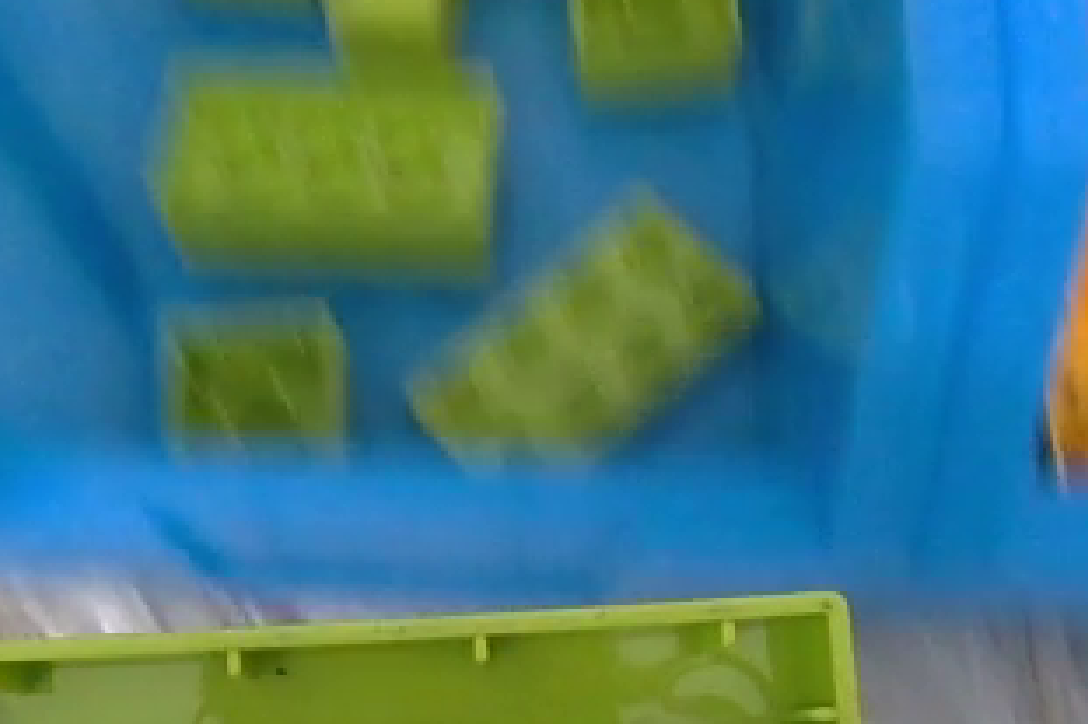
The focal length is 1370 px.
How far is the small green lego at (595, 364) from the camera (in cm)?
27.1
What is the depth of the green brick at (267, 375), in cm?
26.6
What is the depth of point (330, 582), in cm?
23.2
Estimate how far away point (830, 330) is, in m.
0.19
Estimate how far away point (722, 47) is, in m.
0.26
